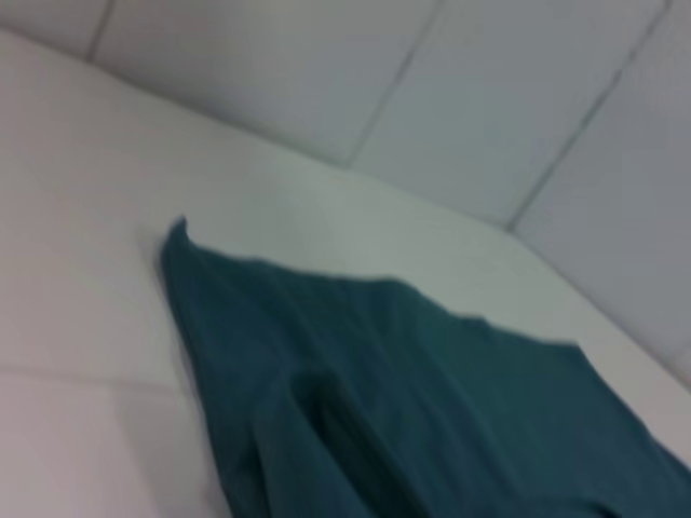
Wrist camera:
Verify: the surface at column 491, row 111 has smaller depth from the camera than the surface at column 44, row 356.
No
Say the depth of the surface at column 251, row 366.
Around 421 millimeters
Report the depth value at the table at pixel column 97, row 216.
Around 499 millimeters
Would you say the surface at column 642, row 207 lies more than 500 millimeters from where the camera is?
Yes
